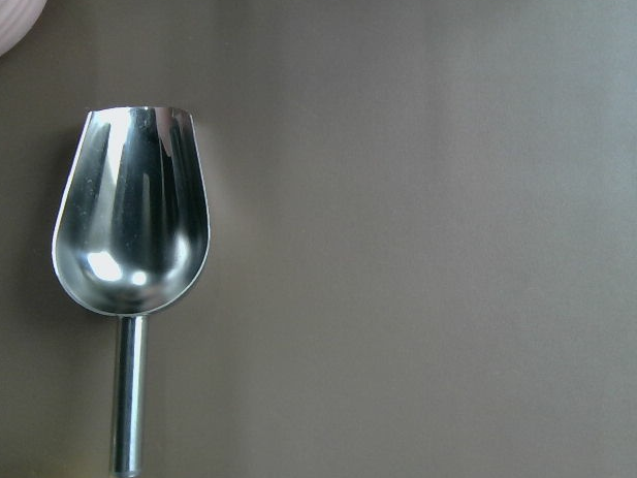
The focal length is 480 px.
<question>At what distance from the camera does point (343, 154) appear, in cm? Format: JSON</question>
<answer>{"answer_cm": 34.4}</answer>
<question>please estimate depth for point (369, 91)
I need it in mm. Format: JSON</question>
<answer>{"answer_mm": 346}</answer>
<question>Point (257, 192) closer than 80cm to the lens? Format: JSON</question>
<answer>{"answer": true}</answer>
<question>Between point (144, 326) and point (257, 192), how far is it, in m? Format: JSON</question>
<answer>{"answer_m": 0.118}</answer>
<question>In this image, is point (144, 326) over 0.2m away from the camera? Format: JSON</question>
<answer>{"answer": true}</answer>
